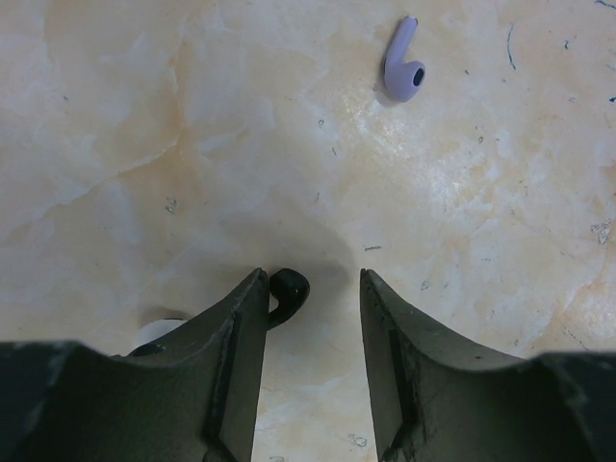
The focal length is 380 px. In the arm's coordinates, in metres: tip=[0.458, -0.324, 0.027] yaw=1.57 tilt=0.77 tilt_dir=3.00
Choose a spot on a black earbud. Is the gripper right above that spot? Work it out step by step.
Black earbud: at (288, 288)
Where the gripper would land: (313, 275)
Error right in the image ≈ -0.010 m
Error up in the image ≈ -0.003 m
Image right, in the arm's axes = (cos(yaw), sin(yaw)) = (cos(1.57), sin(1.57)) = (0.001, 1.000)
Image up, in the arm's axes = (-sin(yaw), cos(yaw)) = (-1.000, 0.001)
Move = error right * image right + error up * image up = -0.010 * (0.001, 1.000) + (-0.003) * (-1.000, 0.001) = (0.003, -0.010) m
New position = tip + move = (0.458, -0.324) + (0.003, -0.010) = (0.461, -0.334) m
Length of the move = sqrt(0.003^2 + (-0.010)^2) = 0.010 m
Lined up (within 0.02 m)? 0.010 < 0.02, so yes
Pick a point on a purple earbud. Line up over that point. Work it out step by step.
Purple earbud: at (401, 69)
Where the gripper would land: (313, 275)
Error right in the image ≈ 0.032 m
Error up in the image ≈ 0.080 m
Image right, in the arm's axes = (cos(yaw), sin(yaw)) = (cos(1.57), sin(1.57)) = (0.001, 1.000)
Image up, in the arm's axes = (-sin(yaw), cos(yaw)) = (-1.000, 0.001)
Move = error right * image right + error up * image up = 0.032 * (0.001, 1.000) + 0.080 * (-1.000, 0.001) = (-0.080, 0.032) m
New position = tip + move = (0.458, -0.324) + (-0.080, 0.032) = (0.378, -0.292) m
Length of the move = sqrt((-0.080)^2 + 0.032^2) = 0.086 m
Lined up to begin with (within 0.02 m)? 0.086 >= 0.02, so no
